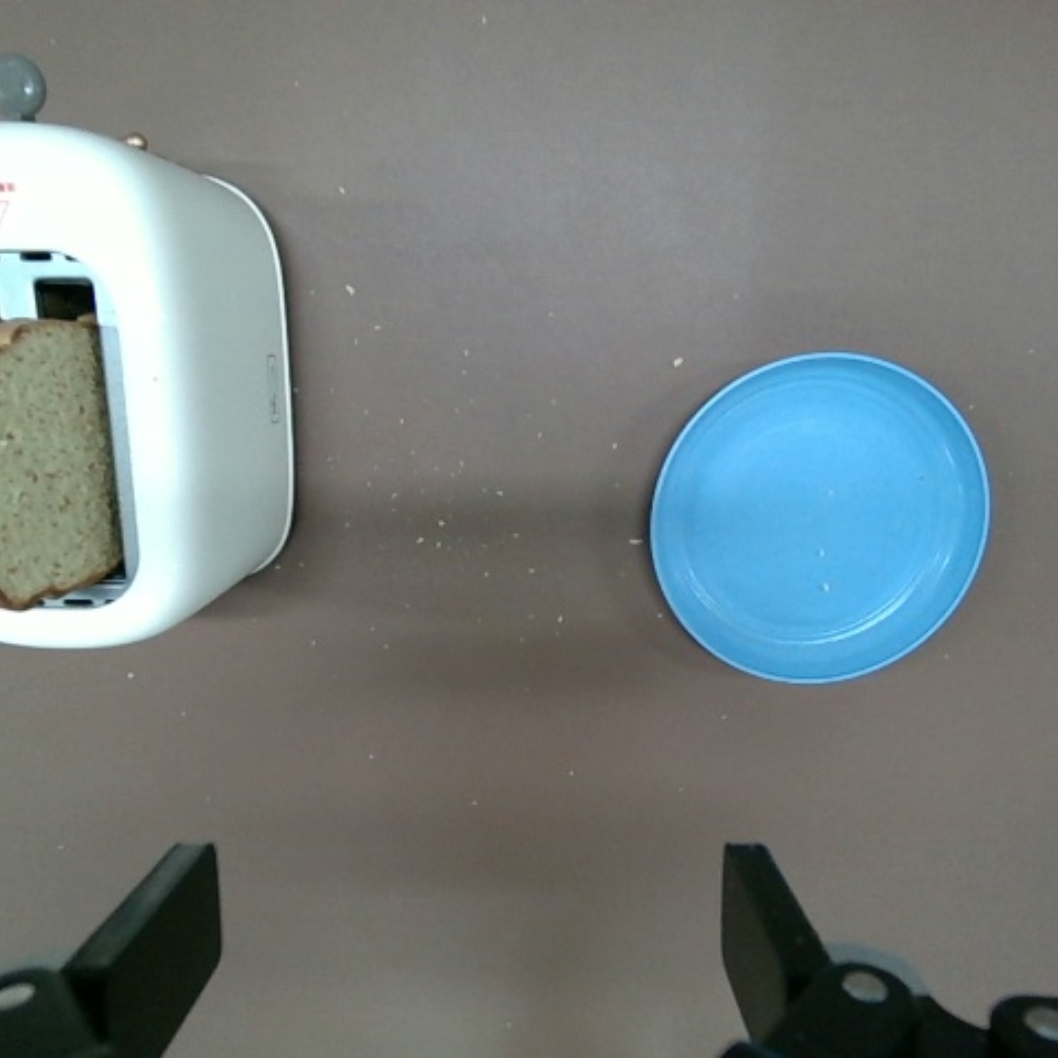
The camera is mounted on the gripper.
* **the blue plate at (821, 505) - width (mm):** 196
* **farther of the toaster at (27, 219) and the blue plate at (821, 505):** blue plate
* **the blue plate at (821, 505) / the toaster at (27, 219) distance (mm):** 430
